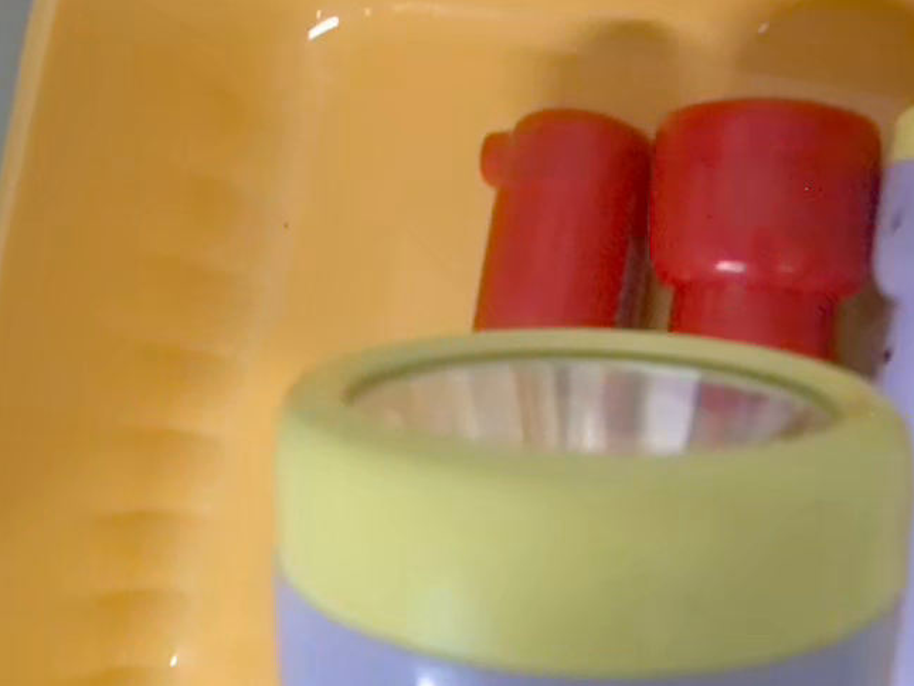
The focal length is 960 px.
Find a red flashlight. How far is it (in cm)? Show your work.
Position in the image: (763, 167)
Edge pixels: (652, 209), (870, 236)
Span in pixels = √((870 − 652)² + (236 − 209)²) = 220 px
Real span ≈ 4.4 cm
Depth = focal length × real span ÷ span in pixels = 960 × 4.4 ÷ 220 = 19.2 cm
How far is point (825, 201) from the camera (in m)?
0.19
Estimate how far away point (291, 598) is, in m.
0.07
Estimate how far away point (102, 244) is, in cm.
25.4
